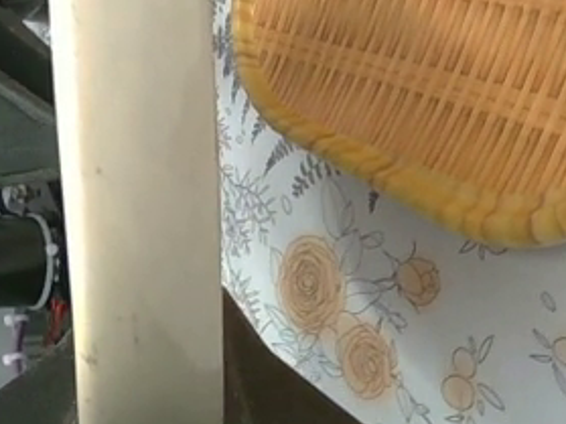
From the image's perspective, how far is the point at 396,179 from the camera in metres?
0.26

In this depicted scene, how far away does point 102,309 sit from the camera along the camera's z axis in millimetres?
74

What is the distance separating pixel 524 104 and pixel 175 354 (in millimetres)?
179

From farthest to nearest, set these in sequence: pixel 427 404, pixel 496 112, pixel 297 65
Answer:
pixel 297 65 > pixel 427 404 > pixel 496 112

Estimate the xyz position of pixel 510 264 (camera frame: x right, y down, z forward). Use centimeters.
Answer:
(6.8, 1.6, 25.2)

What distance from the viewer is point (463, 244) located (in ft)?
0.87

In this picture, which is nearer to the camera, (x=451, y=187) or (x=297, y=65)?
(x=451, y=187)

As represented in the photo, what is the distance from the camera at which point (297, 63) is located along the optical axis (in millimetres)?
309

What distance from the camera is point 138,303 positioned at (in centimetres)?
7.4

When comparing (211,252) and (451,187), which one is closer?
(211,252)

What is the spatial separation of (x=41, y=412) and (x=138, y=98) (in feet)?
0.12

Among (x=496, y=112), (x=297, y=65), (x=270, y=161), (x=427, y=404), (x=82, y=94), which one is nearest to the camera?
(x=82, y=94)

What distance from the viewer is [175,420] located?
78 mm

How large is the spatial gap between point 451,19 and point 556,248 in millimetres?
78

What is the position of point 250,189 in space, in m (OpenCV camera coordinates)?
(-0.015, -0.010, 0.360)

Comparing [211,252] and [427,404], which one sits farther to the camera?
[427,404]

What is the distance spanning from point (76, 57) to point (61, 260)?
0.46m

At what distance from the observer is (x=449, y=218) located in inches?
9.45

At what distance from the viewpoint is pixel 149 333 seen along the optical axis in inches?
2.97

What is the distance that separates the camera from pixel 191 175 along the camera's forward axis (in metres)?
0.07

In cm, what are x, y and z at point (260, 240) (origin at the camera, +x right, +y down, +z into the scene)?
(-1.1, 1.2, 35.2)

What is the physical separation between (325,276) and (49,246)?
25.4 centimetres
